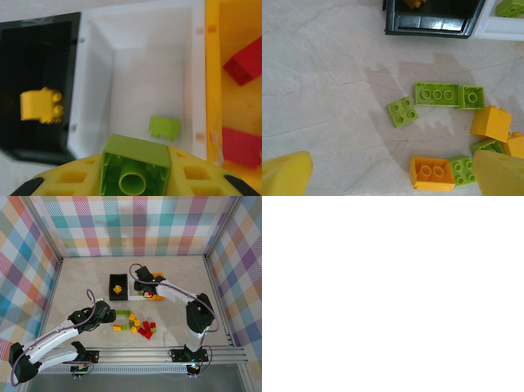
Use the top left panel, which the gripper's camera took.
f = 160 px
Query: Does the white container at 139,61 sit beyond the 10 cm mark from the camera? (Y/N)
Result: Y
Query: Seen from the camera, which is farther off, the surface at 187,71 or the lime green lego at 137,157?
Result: I'd go with the surface at 187,71.
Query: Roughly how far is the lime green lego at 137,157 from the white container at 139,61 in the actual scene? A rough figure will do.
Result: ~17 cm
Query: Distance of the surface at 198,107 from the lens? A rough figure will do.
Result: Approximately 13 cm.
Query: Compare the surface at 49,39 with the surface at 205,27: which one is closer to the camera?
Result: The surface at 205,27 is closer.
